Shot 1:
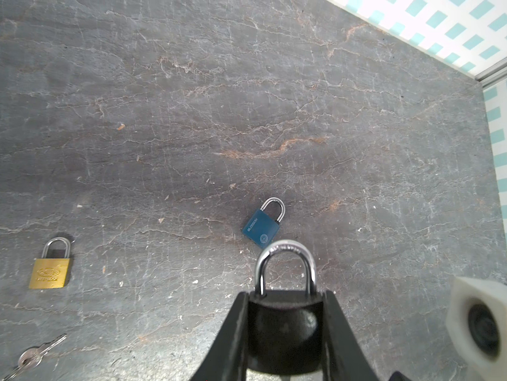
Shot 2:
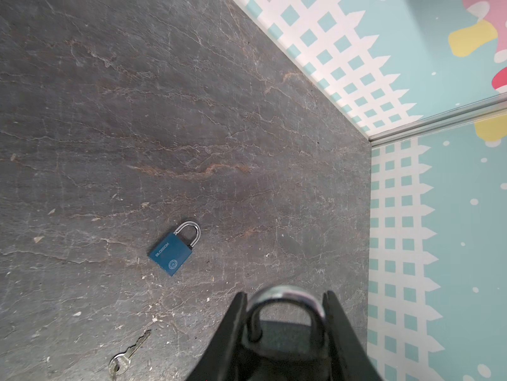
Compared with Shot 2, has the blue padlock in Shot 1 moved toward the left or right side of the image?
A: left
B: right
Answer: B: right
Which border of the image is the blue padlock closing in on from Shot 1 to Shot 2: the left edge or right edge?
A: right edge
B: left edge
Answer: B: left edge
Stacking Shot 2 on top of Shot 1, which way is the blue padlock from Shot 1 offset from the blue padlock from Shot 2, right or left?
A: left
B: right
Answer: B: right
